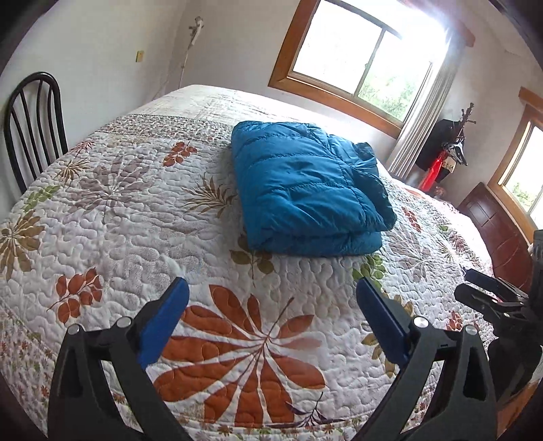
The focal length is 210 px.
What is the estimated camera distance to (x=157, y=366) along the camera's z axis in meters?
0.133

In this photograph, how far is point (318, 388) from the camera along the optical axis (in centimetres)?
15.7

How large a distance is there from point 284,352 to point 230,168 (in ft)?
1.099

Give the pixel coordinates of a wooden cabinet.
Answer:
(492,223)

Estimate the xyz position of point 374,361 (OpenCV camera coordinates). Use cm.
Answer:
(12.2, 16.6, 18.8)

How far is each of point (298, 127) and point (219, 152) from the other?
176mm

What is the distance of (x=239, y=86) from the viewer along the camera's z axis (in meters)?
1.545

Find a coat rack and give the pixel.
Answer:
(451, 148)

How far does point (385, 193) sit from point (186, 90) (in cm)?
101.4

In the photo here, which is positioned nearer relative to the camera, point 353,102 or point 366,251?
point 366,251

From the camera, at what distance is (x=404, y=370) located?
44mm

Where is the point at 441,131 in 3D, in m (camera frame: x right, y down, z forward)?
(1.857, -1.018, 1.566)

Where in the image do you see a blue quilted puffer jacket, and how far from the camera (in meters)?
(305, 189), 0.254 meters

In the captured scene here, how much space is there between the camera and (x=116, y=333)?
0.184 ft

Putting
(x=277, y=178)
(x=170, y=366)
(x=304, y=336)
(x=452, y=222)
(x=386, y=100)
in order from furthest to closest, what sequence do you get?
(x=386, y=100) → (x=452, y=222) → (x=277, y=178) → (x=304, y=336) → (x=170, y=366)

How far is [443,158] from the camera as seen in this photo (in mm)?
1698

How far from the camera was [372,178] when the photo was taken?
0.296 meters

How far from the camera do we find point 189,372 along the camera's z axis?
0.461ft

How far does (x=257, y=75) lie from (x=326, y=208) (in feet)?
5.878

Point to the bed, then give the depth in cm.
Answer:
(129, 217), 23.9 cm

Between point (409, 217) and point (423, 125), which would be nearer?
point (409, 217)

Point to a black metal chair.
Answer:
[34, 125]
